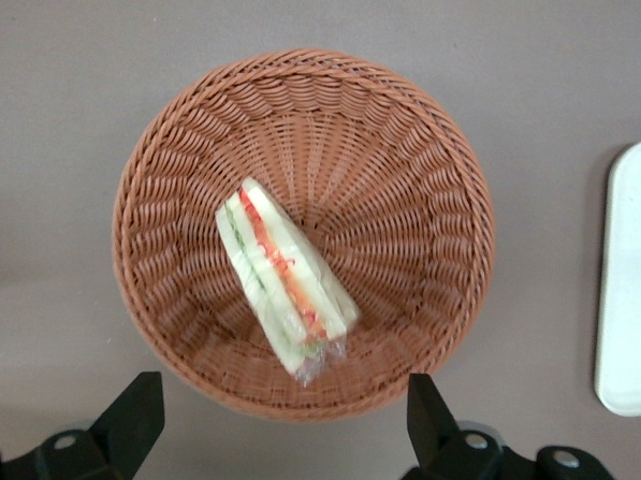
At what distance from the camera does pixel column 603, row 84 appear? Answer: 34.9 cm
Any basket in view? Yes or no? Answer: Yes
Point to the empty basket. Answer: This photo doesn't show any empty basket.
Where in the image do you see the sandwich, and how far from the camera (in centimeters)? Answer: column 286, row 278, 28.0 cm
